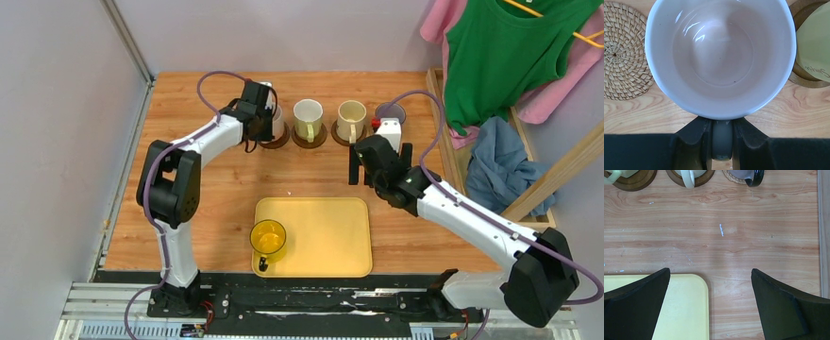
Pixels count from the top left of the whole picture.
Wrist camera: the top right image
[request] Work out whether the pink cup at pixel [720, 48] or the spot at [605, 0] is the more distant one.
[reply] the spot at [605, 0]
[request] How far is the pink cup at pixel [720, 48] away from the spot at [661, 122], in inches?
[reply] 4.9 in
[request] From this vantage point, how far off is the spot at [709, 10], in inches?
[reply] 4.7 in
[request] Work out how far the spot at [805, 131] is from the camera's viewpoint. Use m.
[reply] 0.217 m
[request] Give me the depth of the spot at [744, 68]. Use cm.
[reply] 13.7 cm
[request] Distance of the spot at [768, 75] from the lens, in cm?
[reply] 11.3 cm
